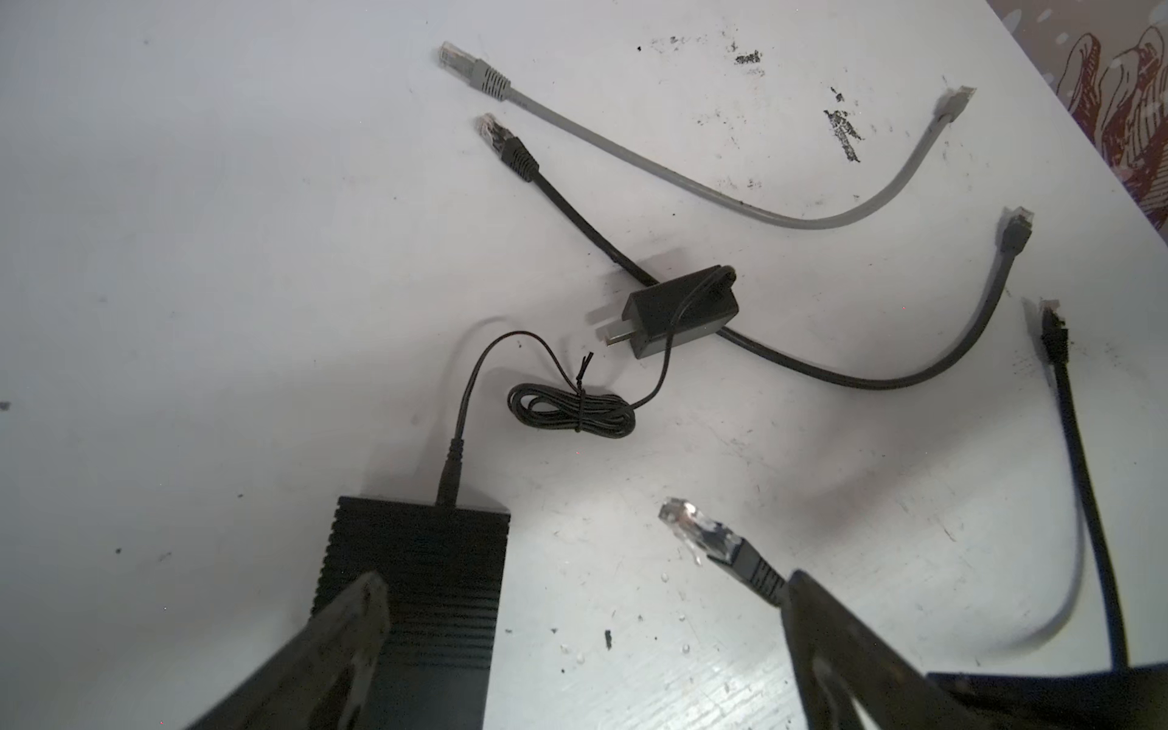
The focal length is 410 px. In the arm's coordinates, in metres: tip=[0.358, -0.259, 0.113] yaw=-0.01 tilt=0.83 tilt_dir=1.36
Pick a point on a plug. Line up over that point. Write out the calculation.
Plug: at (651, 305)
Going straight down, the gripper lands at: (529, 554)
Offset right in the image ≈ 0.050 m
Offset up in the image ≈ 0.104 m
Image right, in the arm's axes = (cos(yaw), sin(yaw)) = (cos(-0.01), sin(-0.01)) = (1.000, -0.010)
Image up, in the arm's axes = (-sin(yaw), cos(yaw)) = (0.010, 1.000)
Move = offset right · image right + offset up · image up = 0.050 · (1.000, -0.010) + 0.104 · (0.010, 1.000) = (0.051, 0.103) m
Target = tip + move = (0.358, -0.259) + (0.051, 0.103) = (0.409, -0.156) m
Distance to move = √(0.051² + 0.103²) = 0.115 m
Lined up before moving (within 0.02 m)? 0.115 ≥ 0.02, so no
